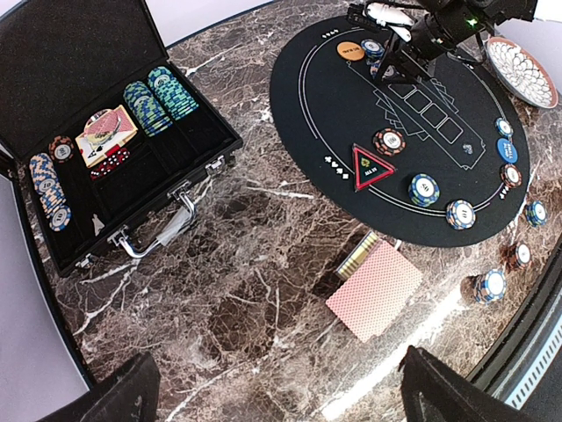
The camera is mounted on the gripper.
To centre the red-backed card deck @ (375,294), which direction would be productive to pan, left or right? right
Which side of the gripper, from the camera's view, would an incorrect description put the red-backed card deck on, left or right? left
